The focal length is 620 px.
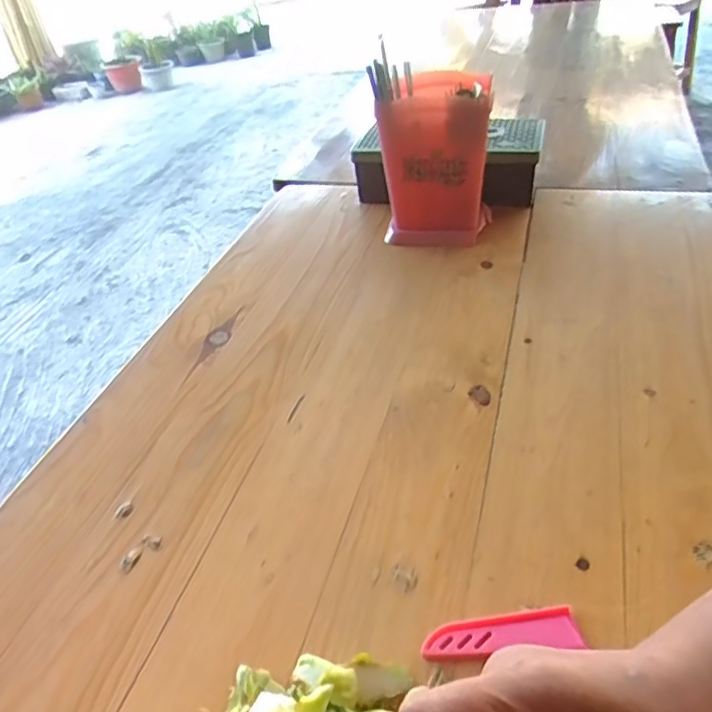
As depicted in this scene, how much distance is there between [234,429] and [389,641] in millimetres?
224

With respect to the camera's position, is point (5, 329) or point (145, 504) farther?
point (5, 329)

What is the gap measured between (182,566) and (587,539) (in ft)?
0.884

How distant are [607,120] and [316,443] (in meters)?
0.892

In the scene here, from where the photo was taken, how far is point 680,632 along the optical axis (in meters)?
0.254

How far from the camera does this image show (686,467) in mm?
432

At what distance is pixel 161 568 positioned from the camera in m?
0.422

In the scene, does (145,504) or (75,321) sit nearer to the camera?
(145,504)

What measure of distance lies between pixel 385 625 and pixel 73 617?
0.654 ft

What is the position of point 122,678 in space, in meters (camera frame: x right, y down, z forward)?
(-0.138, 0.191, 0.367)

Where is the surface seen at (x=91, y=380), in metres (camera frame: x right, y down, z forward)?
(-0.805, 0.075, 1.889)

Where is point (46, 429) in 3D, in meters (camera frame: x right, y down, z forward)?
(-0.870, 0.207, 1.743)

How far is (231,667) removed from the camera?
1.195 feet

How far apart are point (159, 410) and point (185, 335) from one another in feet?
0.348

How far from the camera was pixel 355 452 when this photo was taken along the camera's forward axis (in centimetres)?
48.5

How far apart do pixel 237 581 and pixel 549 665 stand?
0.801 ft

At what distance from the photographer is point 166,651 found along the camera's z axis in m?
0.377

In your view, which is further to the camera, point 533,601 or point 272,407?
point 272,407

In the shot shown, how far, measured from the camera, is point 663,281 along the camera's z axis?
23.09 inches

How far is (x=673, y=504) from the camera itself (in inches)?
16.20

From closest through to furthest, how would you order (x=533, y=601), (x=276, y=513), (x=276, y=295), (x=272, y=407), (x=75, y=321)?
(x=533, y=601), (x=276, y=513), (x=272, y=407), (x=276, y=295), (x=75, y=321)

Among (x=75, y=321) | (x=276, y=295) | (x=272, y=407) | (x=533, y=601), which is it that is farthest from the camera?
(x=75, y=321)

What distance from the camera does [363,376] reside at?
1.802 ft
